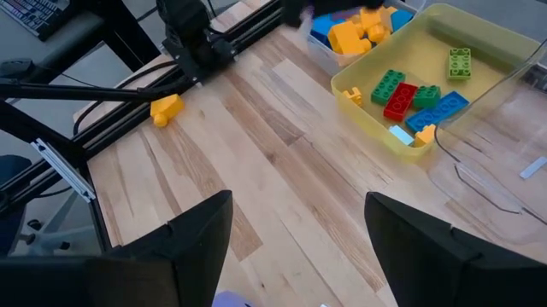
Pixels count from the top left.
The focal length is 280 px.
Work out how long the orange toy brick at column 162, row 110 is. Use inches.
approximately 2.8 inches
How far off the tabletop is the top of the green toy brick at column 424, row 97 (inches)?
approximately 1.3 inches
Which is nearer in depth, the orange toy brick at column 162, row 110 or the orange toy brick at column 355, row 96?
the orange toy brick at column 355, row 96
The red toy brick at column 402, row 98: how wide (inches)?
approximately 1.3 inches
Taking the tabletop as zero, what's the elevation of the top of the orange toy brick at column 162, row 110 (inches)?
approximately 1.1 inches
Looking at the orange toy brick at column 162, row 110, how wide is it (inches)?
approximately 1.8 inches
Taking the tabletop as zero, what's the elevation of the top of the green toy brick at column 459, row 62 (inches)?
approximately 1.1 inches
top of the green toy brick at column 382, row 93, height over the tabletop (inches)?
approximately 1.1 inches
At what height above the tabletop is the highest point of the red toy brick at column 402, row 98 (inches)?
approximately 1.2 inches
